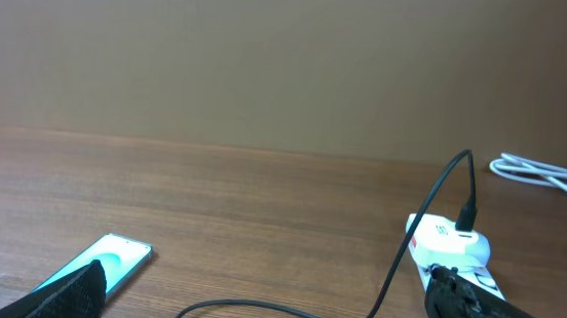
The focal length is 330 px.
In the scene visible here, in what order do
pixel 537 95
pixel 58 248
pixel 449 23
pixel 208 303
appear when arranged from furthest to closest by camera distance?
pixel 537 95, pixel 449 23, pixel 58 248, pixel 208 303

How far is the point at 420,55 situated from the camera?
1.821 ft

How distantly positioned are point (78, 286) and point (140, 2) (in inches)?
23.45

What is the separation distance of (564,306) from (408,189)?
23.5 centimetres

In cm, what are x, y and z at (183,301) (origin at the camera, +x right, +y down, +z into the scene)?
(-9.6, 13.5, 31.1)

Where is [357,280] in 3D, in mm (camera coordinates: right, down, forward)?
(78, 128, 352)

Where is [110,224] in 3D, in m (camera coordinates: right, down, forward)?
(-0.218, 0.082, 0.407)

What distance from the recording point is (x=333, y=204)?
0.484 metres

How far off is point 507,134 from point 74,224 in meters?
0.694

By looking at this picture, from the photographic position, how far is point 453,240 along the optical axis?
1.087 feet

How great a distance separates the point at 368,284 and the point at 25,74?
0.727 meters

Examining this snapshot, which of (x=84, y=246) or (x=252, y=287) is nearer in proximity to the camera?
(x=252, y=287)

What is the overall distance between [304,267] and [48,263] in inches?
10.79

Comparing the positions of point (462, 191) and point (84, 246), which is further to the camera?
point (462, 191)

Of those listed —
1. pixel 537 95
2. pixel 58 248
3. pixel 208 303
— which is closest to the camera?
pixel 208 303

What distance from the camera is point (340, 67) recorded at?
0.574 metres

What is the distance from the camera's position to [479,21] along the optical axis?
0.526m

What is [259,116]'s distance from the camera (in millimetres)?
624

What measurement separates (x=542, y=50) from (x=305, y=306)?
1.773 ft

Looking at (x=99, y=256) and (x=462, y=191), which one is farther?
(x=462, y=191)

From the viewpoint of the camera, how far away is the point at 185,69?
59.8 centimetres

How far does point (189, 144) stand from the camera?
65.1 cm

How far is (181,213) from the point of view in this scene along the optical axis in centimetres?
43.8
